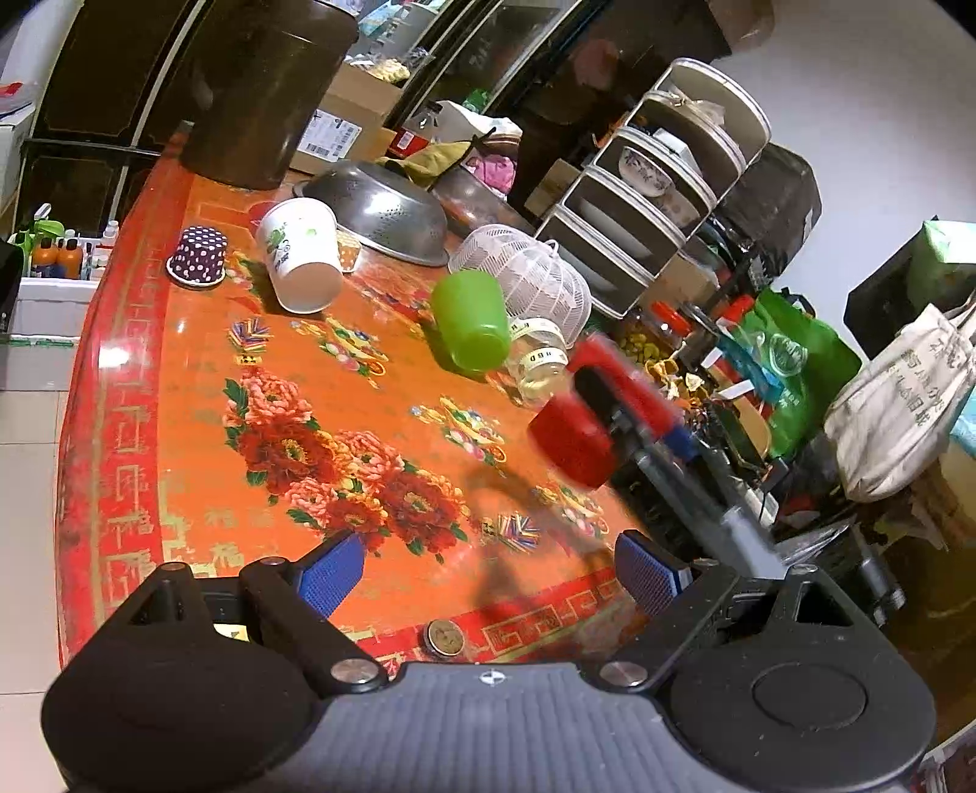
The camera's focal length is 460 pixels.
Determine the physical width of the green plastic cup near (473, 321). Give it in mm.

65 mm

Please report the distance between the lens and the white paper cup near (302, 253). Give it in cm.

28.6 cm

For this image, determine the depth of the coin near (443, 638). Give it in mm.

198 mm

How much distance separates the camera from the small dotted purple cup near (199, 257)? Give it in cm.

25.4 cm

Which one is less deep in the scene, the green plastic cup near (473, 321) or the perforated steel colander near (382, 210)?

the green plastic cup

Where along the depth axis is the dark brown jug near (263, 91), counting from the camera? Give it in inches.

14.5 in

